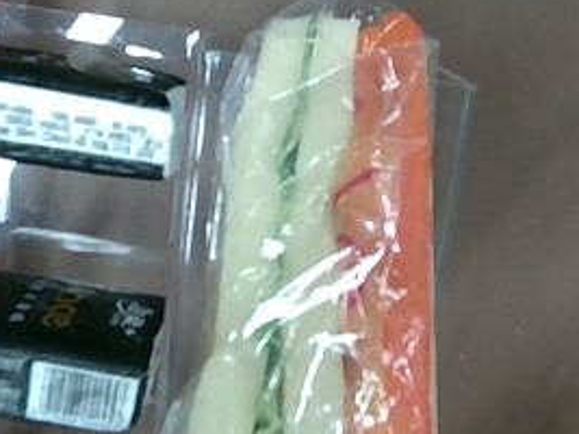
**Question:** Which is further off, pixel (103, 126) or pixel (421, 317)?
**Answer:** Farther: pixel (103, 126)

**Question:** Which is further off, the wrapped wedge at (315, 348) or pixel (517, 55)?
**Answer:** Farther: pixel (517, 55)

**Question:** Which is further off, pixel (309, 315) or pixel (497, 257)?
**Answer:** Farther: pixel (497, 257)

**Question:** what is distance of pixel (256, 411) to the camera
**Answer:** 16.7 cm from the camera.

**Question:** Can you tell how far pixel (250, 369) is from the camera?
**Answer:** Its depth is about 17.1 cm.

**Question:** how far apart the wrapped wedge at (315, 348) and pixel (421, 317)
**Answer:** They're about 2.6 cm apart.

**Question:** What is the direct line distance between pixel (517, 55) and pixel (309, 315)?
**Answer:** About 23.9 cm, straight-line.

**Question:** If you measured straight from pixel (497, 257) to pixel (250, 369) with a ruler, what would you get?
**Answer:** About 24.9 cm.

